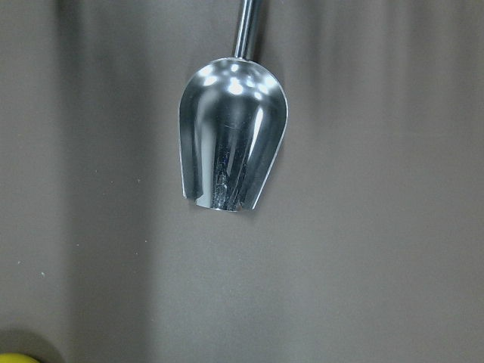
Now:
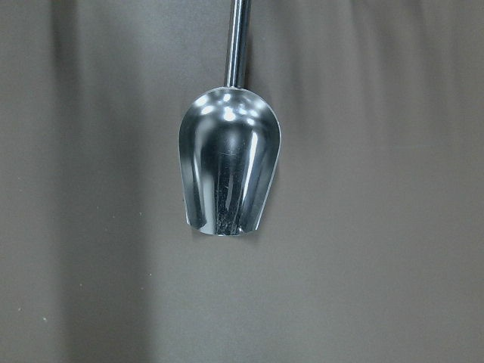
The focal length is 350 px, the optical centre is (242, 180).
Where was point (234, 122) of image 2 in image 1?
[240, 94]
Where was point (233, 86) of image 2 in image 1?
[241, 57]
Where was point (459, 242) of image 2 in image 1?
[463, 238]
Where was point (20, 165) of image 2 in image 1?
[20, 121]
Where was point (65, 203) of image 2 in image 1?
[64, 163]
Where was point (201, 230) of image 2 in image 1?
[197, 202]
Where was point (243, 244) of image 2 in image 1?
[240, 220]
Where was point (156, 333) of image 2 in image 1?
[148, 296]
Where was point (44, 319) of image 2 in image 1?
[43, 274]
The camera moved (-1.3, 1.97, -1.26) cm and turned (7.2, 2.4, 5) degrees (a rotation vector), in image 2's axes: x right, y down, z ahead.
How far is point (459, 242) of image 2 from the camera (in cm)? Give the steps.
Match in image 1: (463, 238)
Lens distortion: small
Corrected for the turn = (463, 238) rotated by (-7.2, -2.4, -5) degrees = (454, 263)
Parallax in y = 263 - 242 = 21 px
Pixels from centre = 263 - 180 = 83 px
Depth = (focal length * move down - pixels from centre * move ahead) / parallax = (350 * 1.97 - 83 * (-1.26)) / 21 = (689.5 - (-104.58)) / 21 = 794.08 / 21 = 37.8 cm
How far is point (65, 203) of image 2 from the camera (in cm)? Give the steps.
Match in image 1: (64, 163)
Lens distortion: small
Corrected for the turn = (64, 163) rotated by (-7.2, -2.4, -5) degrees = (45, 224)
Parallax in y = 224 - 203 = 21 px
Pixels from centre = 224 - 180 = 44 px
Depth = (focal length * move down - pixels from centre * move ahead) / parallax = (350 * 1.97 - 44 * (-1.26)) / 21 = (689.5 - (-55.44)) / 21 = 744.94 / 21 = 35.5 cm
